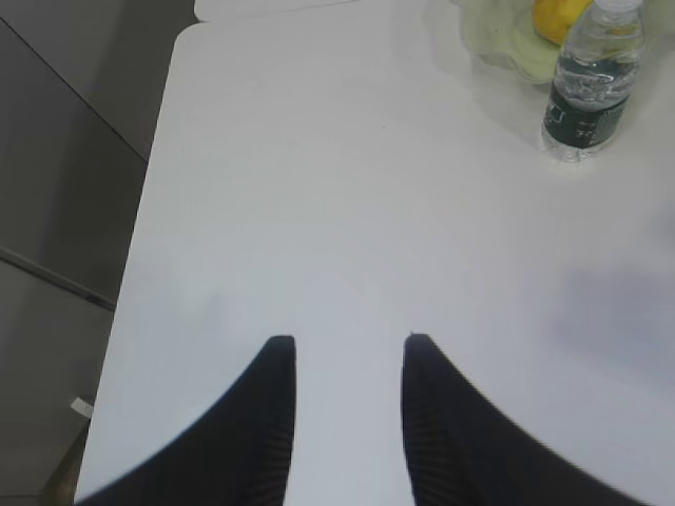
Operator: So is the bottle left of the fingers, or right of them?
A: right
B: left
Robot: A
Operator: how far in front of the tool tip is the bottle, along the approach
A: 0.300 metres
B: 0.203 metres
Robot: A
